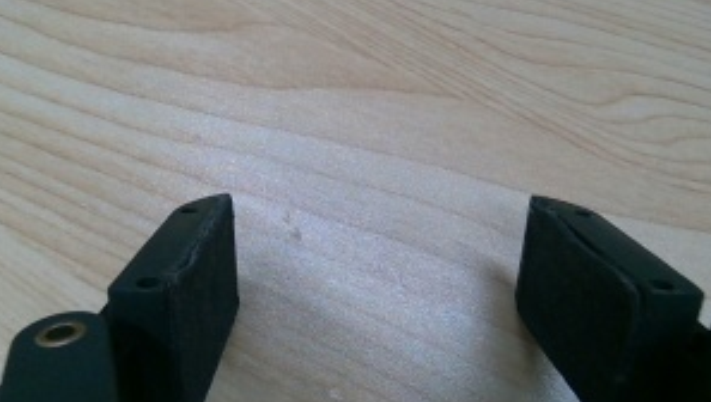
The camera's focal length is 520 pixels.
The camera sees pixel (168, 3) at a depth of 0.150 m.
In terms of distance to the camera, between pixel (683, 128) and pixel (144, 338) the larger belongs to pixel (683, 128).
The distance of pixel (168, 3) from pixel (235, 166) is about 0.062 m.
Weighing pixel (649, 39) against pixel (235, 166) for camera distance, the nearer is pixel (235, 166).
